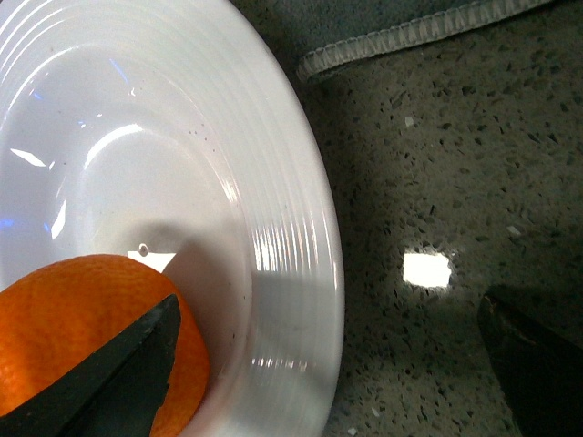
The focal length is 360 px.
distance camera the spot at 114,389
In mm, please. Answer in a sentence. In camera coordinates, the spot at 114,389 has a depth of 70 millimeters.
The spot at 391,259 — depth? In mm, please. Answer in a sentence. The camera depth at the spot at 391,259 is 115 millimeters.
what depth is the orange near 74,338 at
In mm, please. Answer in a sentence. The camera depth at the orange near 74,338 is 101 millimeters.
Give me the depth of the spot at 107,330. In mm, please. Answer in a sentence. Seen from the camera, the spot at 107,330 lies at a depth of 105 millimeters.
